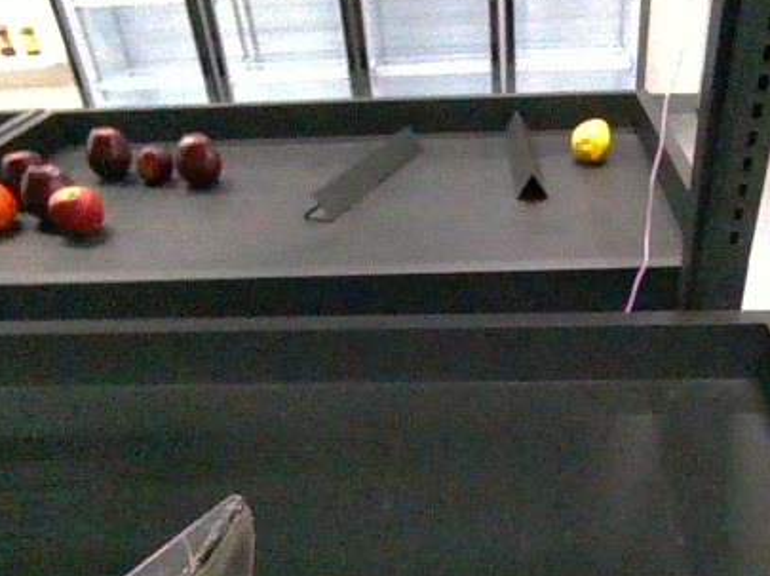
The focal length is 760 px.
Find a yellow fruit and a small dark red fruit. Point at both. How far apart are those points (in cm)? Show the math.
Yellow fruit: at (590, 137), depth: about 130.5 cm
Small dark red fruit: at (109, 153), depth: about 133.8 cm
Gap in the image plane: about 85.1 cm
Depth gap = 133.8 - 130.5 = 3.3 cm
Total distance = sqrt(gap in the image plane^2 + depth gap^2) = sqrt(85.1^2 + 3.3^2) = 85.2 cm
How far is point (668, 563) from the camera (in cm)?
59.8
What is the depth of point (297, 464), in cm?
70.3
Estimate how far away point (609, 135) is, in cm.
133.7
